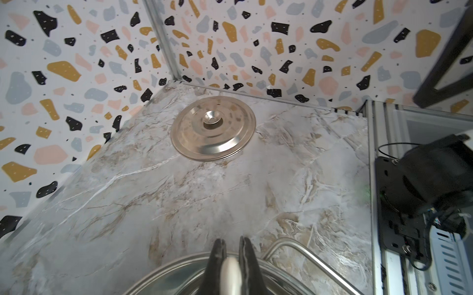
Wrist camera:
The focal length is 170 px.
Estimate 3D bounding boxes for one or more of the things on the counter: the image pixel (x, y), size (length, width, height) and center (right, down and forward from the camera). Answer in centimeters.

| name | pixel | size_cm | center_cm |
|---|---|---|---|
| silver pot lid | [214, 128] | [24.1, 22.5, 3.1] | [-7.1, -6.6, 49.5] |

